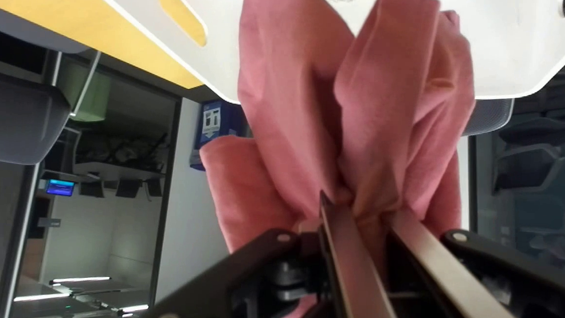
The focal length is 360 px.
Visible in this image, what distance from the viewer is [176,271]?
349.5 cm

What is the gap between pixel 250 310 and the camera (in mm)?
105

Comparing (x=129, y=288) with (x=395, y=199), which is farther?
(x=129, y=288)

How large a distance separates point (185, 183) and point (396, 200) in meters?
3.721

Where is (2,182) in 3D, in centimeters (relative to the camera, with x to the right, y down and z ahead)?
(-193.5, 15.9, 248.5)

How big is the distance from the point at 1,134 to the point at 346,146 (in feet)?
4.381

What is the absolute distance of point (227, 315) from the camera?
0.086 meters

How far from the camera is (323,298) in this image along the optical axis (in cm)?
10.4

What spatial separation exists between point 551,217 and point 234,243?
11.843 ft

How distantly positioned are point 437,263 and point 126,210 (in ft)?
16.048

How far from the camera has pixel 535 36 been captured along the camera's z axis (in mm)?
393

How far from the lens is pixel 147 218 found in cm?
457.1

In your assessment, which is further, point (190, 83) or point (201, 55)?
point (190, 83)

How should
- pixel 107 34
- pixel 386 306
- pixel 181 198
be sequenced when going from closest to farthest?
pixel 386 306
pixel 107 34
pixel 181 198

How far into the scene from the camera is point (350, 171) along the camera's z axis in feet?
0.435

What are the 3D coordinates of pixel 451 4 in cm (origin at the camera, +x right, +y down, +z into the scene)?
(21.3, -19.4, 45.4)

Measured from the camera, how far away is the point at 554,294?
3.84 inches

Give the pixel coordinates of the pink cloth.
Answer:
(285,81)
